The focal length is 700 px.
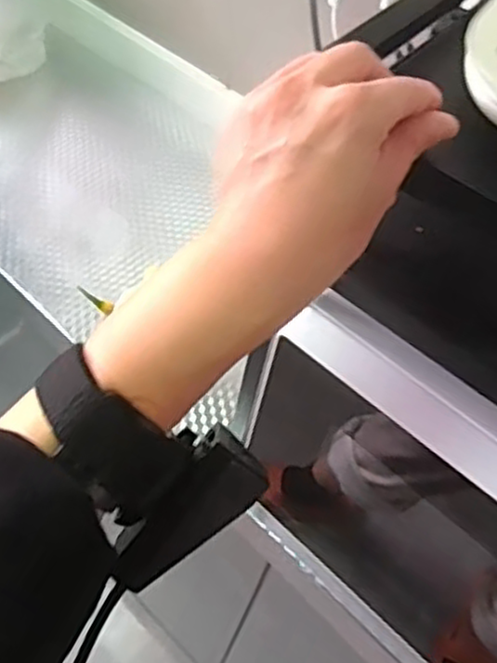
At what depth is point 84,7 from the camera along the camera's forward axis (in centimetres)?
88.6

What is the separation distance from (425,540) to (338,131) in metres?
1.353

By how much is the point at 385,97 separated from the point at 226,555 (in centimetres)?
112.8

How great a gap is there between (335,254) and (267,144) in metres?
0.050

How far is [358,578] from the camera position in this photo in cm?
151.4

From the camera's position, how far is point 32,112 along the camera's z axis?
0.869 meters

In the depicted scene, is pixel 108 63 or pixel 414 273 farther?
pixel 108 63

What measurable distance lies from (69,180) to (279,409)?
0.795m

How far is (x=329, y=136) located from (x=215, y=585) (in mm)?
1147

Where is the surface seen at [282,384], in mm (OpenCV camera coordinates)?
(63, 97, 1468)

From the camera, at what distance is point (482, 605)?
1.131 meters

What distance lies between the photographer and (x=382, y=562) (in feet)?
4.950

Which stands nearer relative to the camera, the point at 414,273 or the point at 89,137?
the point at 414,273

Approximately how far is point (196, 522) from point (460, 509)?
2.714ft

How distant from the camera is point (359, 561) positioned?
4.970 feet

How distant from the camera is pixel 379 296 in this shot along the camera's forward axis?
40.4 cm

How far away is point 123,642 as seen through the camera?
1262 millimetres

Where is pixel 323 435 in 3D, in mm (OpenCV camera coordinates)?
(142, 194, 1483)

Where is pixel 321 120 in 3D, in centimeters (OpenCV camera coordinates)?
(2.7, -7.9, 25.4)

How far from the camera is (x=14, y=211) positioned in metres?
0.779
